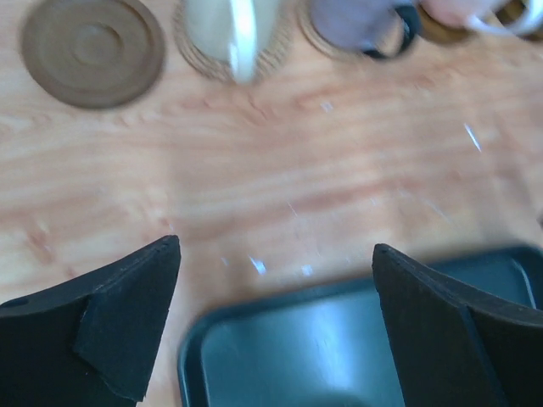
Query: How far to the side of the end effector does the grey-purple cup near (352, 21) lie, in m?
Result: 0.059 m right
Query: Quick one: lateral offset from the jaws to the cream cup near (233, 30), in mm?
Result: 32 mm left
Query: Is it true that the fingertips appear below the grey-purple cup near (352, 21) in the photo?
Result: yep
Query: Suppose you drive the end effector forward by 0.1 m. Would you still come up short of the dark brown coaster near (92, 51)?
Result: yep
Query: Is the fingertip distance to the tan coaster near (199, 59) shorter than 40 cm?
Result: yep
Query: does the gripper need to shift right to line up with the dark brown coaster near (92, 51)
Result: nope
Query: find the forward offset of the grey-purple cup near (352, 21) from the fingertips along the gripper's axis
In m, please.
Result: 0.212 m
